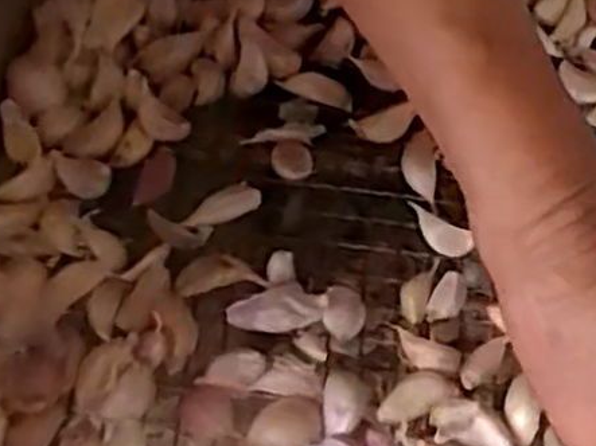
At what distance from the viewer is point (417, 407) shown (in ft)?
1.07

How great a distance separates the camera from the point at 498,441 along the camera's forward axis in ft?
1.04

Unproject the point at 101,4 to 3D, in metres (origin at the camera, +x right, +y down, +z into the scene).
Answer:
(-0.080, -0.092, 0.393)

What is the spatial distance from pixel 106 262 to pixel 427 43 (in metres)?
0.16

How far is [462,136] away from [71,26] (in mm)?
200

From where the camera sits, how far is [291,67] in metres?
0.40

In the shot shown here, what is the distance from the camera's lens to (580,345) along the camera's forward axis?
250 mm

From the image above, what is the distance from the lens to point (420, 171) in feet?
1.25

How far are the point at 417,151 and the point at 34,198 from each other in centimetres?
15.7

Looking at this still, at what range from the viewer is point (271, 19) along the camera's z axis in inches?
16.33

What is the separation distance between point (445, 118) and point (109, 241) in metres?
0.16

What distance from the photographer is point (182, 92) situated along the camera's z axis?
15.68 inches

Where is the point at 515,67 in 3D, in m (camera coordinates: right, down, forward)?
(0.068, -0.049, 0.270)

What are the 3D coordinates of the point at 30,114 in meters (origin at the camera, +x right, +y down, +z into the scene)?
(-0.106, -0.044, 0.384)

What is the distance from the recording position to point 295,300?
34.1 centimetres

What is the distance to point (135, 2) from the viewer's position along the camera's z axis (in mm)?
399

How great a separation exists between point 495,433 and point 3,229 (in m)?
0.20

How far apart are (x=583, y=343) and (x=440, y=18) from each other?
106 millimetres
